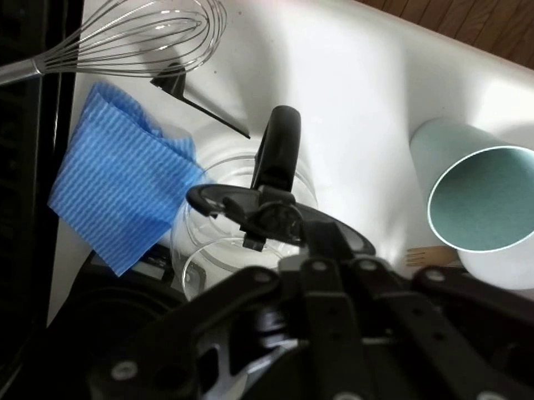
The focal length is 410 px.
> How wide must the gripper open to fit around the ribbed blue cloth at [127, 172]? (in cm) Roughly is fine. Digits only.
15
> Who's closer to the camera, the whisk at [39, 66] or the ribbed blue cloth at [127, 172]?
whisk
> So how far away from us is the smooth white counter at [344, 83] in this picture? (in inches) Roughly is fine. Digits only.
16
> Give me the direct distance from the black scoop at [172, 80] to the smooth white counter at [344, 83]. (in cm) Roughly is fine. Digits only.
17
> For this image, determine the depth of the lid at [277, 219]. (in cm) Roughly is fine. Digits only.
24
